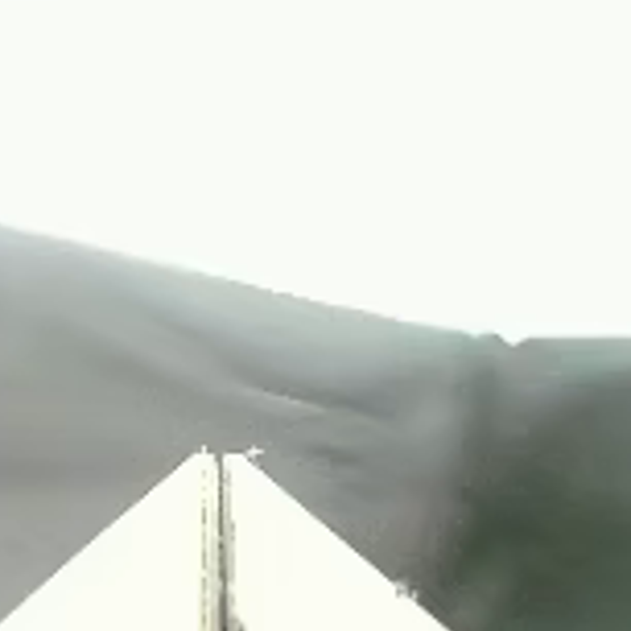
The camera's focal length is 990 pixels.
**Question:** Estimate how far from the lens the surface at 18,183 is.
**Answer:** Approx. 13.1 inches.

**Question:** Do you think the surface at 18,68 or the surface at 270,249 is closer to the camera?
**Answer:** The surface at 18,68.

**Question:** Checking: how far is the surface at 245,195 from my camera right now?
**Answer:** Approx. 15.5 inches.

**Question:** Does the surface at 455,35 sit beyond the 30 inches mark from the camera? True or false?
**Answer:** False.

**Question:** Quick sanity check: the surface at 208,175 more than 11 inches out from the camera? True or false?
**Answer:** True.

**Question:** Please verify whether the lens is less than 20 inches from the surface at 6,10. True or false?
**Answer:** True.

